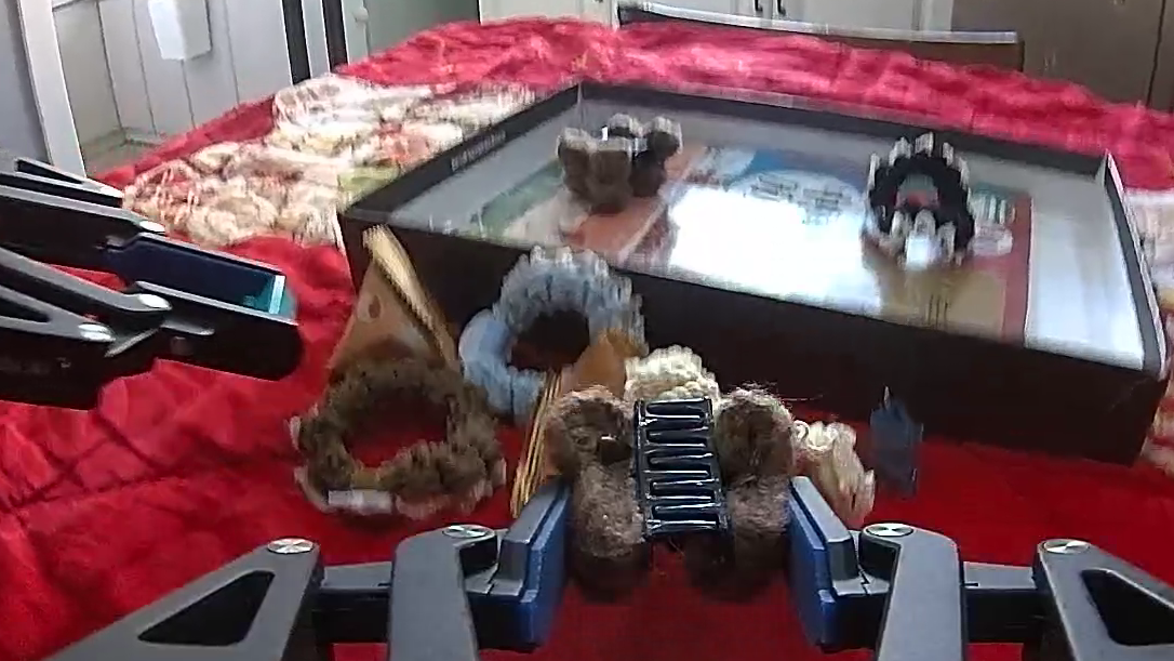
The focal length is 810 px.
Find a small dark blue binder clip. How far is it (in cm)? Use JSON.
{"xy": [892, 445], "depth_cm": 23.0}
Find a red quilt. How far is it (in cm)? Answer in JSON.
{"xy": [90, 484], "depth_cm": 22.4}
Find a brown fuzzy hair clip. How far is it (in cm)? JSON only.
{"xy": [678, 479], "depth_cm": 13.1}
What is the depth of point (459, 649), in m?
0.068
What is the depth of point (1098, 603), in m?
0.078
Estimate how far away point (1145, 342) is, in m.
0.245
